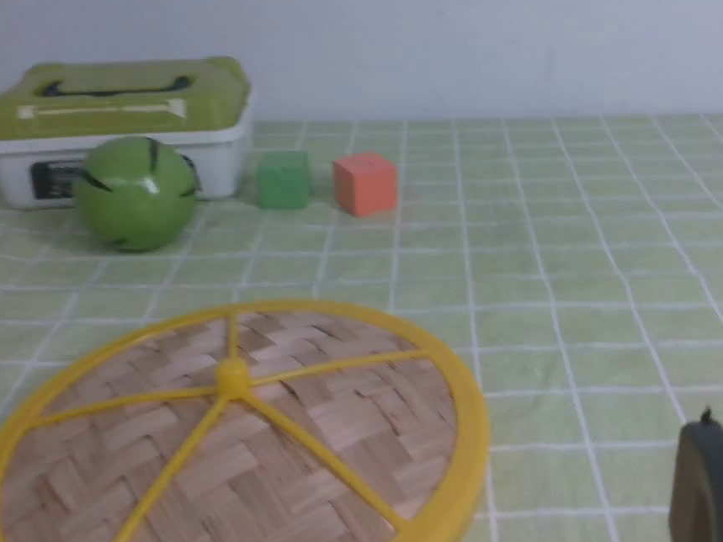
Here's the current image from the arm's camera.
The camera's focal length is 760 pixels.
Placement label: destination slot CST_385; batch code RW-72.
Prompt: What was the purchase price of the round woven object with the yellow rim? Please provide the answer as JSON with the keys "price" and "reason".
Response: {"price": null, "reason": "The price cannot be determined from the photo."}

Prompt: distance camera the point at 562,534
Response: In camera coordinates, the point at 562,534 has a depth of 30.1 centimeters.

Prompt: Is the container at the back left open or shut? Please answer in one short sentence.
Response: The container is shut.

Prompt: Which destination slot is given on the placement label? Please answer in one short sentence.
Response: The destination slot is CST_385.

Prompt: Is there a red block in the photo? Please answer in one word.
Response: Yes

